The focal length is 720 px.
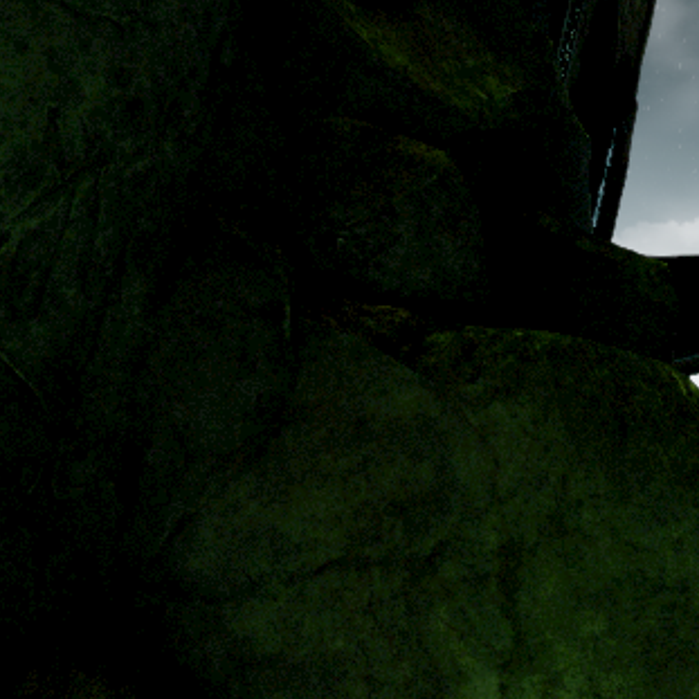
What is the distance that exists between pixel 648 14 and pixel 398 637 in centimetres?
2256

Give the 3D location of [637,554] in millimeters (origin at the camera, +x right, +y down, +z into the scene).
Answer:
(1127, 835, 3256)

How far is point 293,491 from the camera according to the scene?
3.29 metres

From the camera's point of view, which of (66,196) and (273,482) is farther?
(273,482)

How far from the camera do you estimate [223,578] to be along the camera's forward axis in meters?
3.18

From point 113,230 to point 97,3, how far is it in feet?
3.31

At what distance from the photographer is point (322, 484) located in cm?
331

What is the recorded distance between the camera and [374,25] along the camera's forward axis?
536cm

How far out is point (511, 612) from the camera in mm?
2997

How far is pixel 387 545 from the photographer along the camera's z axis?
3.17m

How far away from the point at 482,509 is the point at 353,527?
0.54 metres

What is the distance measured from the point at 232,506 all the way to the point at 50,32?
2.24 metres

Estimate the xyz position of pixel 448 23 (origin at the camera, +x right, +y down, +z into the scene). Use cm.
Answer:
(78, -280, 640)

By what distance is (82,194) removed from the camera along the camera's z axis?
10.1 feet

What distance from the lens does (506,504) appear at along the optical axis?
324cm

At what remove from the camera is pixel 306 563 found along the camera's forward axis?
3154mm

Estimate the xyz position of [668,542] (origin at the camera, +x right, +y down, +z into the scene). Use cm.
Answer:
(126, 80, 331)

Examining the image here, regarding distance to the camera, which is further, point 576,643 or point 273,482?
point 273,482

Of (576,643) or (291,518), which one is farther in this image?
(291,518)

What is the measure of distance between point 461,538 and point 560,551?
388 mm

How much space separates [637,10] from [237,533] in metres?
21.2
